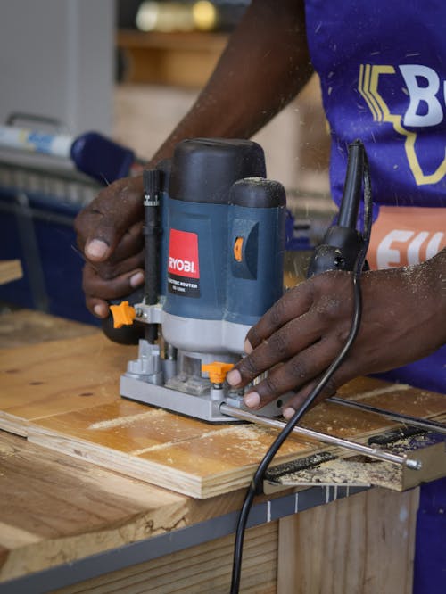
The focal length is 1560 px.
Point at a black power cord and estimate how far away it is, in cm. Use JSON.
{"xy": [320, 383], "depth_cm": 135.4}
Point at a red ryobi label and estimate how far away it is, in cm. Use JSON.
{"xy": [183, 264], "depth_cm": 146.2}
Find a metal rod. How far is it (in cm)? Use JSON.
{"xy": [322, 437], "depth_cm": 136.1}
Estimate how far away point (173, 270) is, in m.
1.474
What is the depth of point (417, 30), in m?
1.590
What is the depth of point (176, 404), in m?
1.492
